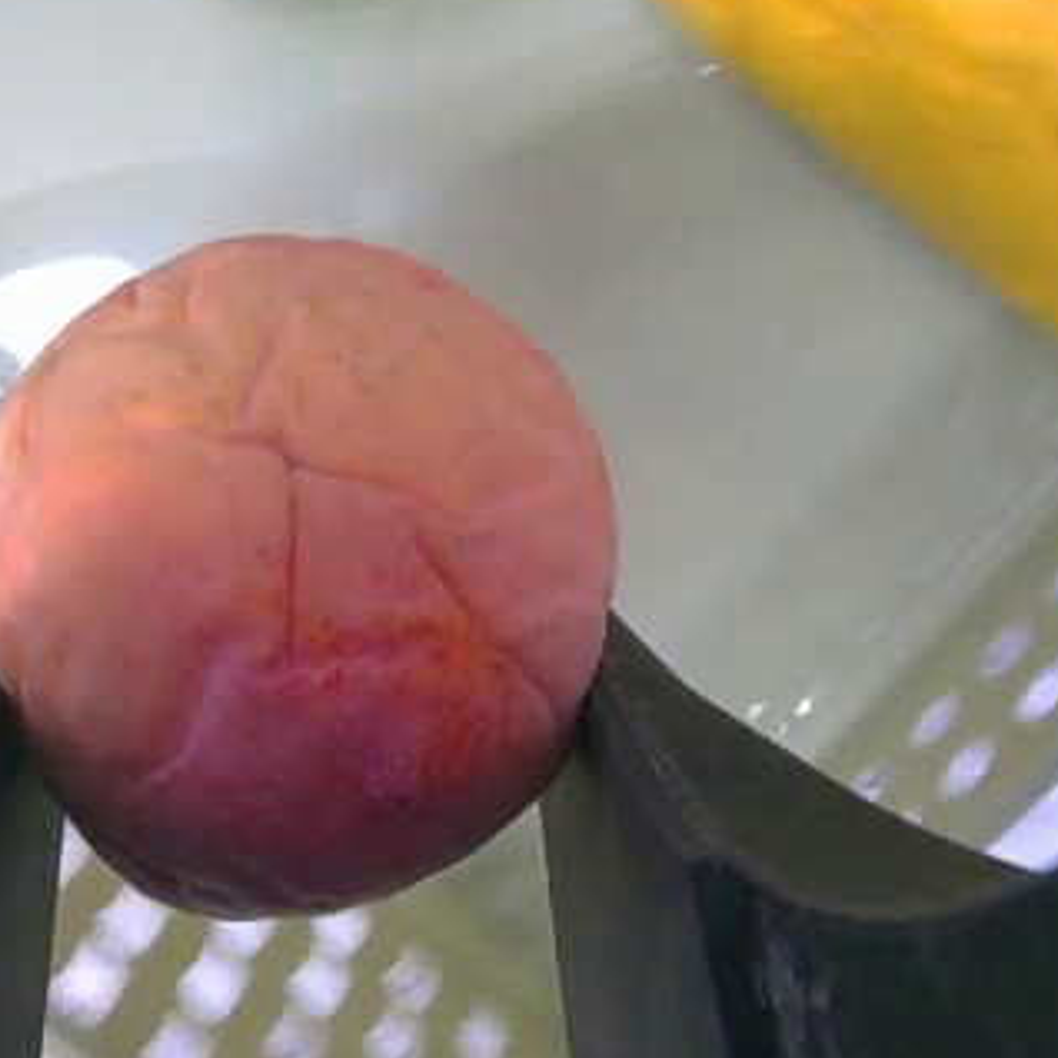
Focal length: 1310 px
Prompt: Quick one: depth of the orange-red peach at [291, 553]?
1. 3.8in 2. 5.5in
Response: 1

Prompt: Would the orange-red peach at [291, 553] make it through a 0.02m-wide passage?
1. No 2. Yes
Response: 1

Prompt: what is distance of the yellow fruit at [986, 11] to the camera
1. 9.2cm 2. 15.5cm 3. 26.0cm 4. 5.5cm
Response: 2

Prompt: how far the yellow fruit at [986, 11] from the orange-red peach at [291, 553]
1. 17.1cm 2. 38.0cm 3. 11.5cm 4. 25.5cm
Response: 3

